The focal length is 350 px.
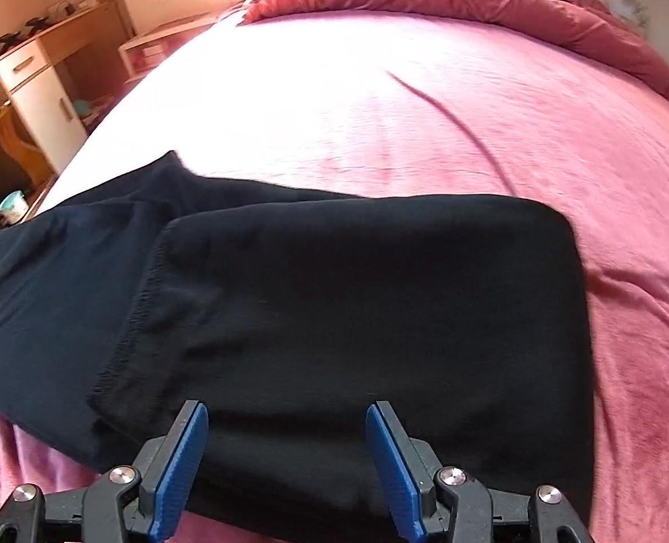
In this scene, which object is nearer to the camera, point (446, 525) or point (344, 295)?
point (446, 525)

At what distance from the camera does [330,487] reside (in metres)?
0.12

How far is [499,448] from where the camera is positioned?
120 mm

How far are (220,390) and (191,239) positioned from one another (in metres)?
0.09

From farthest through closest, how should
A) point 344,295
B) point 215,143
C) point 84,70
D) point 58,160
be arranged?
point 84,70
point 58,160
point 215,143
point 344,295

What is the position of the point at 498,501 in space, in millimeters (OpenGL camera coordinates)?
(43, -54, -66)

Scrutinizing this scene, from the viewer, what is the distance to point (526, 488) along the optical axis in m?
0.11

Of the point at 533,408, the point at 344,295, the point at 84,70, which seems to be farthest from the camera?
the point at 84,70

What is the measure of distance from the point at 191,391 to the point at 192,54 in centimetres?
76.9

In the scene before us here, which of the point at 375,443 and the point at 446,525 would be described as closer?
the point at 446,525

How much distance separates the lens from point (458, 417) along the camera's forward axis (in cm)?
12.9

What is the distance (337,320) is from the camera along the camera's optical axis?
0.16m

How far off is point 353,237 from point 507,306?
0.08 m

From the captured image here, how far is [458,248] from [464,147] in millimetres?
182

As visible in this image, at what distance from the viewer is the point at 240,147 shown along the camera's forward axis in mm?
313

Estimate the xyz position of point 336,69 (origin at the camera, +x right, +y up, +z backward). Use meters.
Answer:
(0.012, 0.289, -0.438)

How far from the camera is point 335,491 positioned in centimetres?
11.5

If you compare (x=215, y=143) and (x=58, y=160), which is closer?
(x=215, y=143)

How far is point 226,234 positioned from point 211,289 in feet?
0.10

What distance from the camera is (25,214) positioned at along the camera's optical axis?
87.9cm

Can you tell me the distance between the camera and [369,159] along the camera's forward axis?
28.5 centimetres

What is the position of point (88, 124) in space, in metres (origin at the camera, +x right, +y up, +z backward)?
(-1.168, 0.785, -1.303)

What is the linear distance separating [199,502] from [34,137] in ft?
4.91
